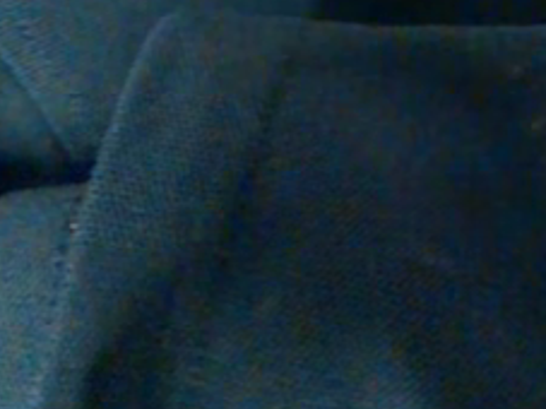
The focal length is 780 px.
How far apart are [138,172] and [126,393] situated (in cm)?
3.0

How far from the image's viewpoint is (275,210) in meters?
0.110

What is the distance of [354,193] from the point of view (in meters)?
0.111

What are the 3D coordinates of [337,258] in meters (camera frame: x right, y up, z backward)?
(0.009, -0.008, -0.108)

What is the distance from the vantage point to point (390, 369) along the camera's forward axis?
4.04 inches

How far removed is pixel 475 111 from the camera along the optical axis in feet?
0.397

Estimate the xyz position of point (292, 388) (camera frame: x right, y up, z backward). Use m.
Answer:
(0.003, -0.025, -0.104)

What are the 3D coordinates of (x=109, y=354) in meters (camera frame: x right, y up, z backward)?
(-0.021, -0.020, -0.108)

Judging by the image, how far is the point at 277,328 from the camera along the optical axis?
0.106m

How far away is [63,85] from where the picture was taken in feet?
0.469

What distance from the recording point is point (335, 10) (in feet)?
0.495

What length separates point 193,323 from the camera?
108 millimetres

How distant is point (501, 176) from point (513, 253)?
0.041ft

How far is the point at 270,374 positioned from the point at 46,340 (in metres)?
0.032

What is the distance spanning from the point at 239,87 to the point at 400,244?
3.2cm

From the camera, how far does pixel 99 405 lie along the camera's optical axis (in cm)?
10.6

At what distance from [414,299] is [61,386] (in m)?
0.049
